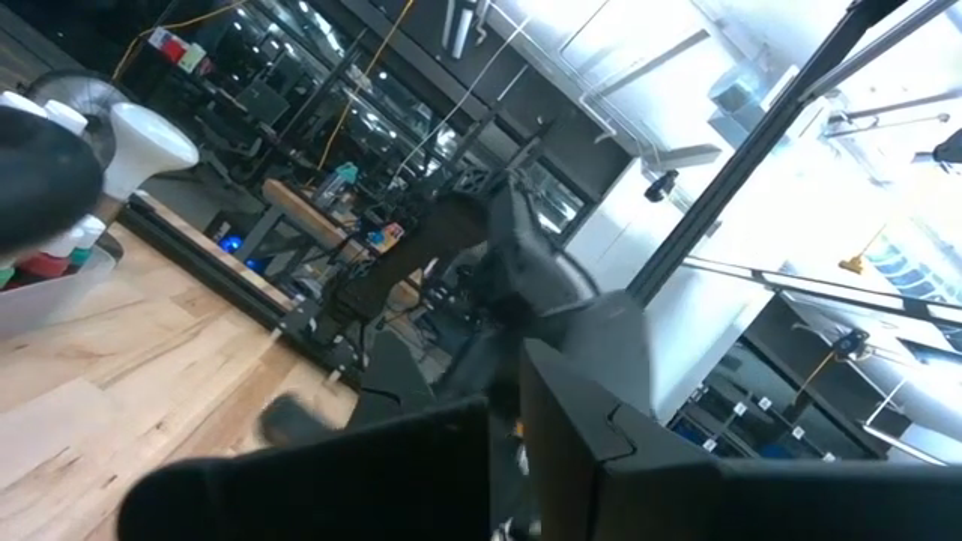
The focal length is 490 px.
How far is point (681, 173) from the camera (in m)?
3.99
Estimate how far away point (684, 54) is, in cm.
328.0
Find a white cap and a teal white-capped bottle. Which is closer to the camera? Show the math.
White cap: at (24, 102), depth ≈ 35.0 cm
Teal white-capped bottle: at (78, 256), depth ≈ 41.3 cm
Compare the depths: 35.0 < 41.3
Answer: white cap
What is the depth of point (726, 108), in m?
2.72
